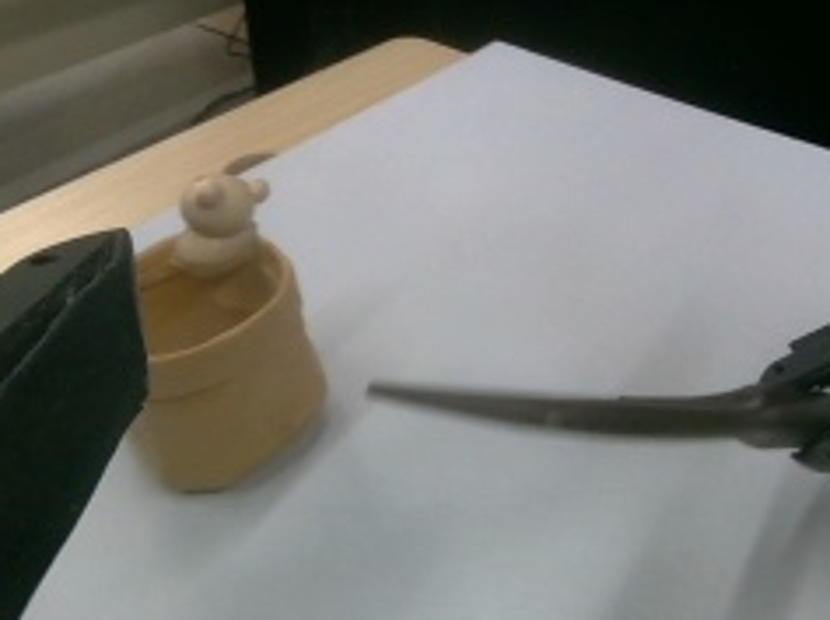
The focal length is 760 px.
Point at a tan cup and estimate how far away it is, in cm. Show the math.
Position in the image: (232, 404)
Endpoints: (231, 274), (231, 485)
Apparent span = 485 - 274 = 211 px
Physical span ≈ 8.0 cm
Depth = focal length × physical span / apparent span = 760 × 8.0 / 211 = 28.8 cm
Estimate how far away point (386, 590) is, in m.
0.26
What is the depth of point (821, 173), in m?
0.48
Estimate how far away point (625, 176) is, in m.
0.48
